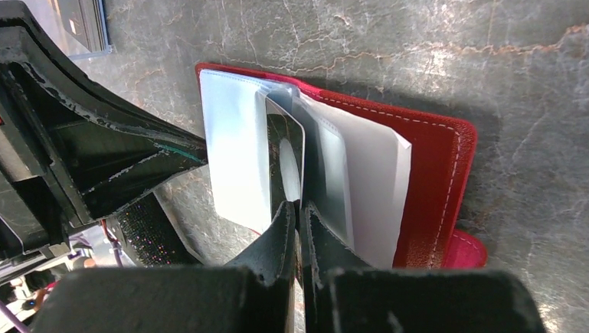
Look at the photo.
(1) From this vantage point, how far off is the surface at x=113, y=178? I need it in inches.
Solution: 7.2 in.
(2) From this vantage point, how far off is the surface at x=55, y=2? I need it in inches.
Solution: 13.5 in.
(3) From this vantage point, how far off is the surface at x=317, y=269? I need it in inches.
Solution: 2.9 in.
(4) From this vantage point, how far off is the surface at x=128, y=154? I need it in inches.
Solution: 7.2 in.
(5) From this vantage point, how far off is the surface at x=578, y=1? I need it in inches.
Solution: 3.0 in.
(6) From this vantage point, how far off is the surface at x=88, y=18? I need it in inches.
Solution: 11.4 in.
